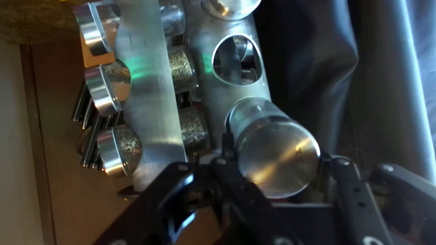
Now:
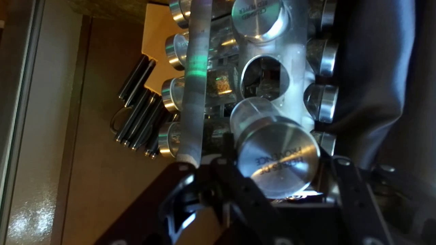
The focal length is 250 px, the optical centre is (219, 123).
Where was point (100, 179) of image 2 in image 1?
[84, 209]
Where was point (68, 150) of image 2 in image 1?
[42, 188]
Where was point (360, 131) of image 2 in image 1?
[321, 90]
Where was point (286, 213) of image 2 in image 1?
on the gripper
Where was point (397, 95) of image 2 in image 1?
[347, 40]
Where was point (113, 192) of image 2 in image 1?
[101, 218]
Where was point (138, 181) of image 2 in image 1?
[123, 201]
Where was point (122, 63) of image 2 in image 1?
[74, 84]
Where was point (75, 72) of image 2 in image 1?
[27, 107]
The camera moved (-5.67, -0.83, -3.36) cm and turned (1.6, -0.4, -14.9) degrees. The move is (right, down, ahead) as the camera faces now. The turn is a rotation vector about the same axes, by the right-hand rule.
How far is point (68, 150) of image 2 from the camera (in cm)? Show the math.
Same point in image 1: (42, 188)
Lens distortion: small
Corrected for the turn = (42, 188) rotated by (-1.6, 0.4, 14.9) degrees = (32, 147)
Shift in x = 32 - 68 = -36 px
Pixels from centre = 32 - 219 = -187 px
Depth = (focal length * move right - pixels from centre * move ahead) / shift = (250 * (-5.67) - (-187) * (-3.36)) / (-36) = (-1417.5 - 628.32) / (-36) = -2045.82 / (-36) = 56.8 cm
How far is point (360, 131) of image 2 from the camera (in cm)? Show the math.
Same point in image 1: (321, 90)
Lens distortion: small
Corrected for the turn = (321, 90) rotated by (-1.6, 0.4, 14.9) degrees = (327, 124)
Shift in x = 327 - 360 = -33 px
Pixels from centre = 327 - 219 = 108 px
Depth = (focal length * move right - pixels from centre * move ahead) / shift = (250 * (-5.67) - 108 * (-3.36)) / (-33) = (-1417.5 - (-362.88)) / (-33) = -1054.62 / (-33) = 32.0 cm
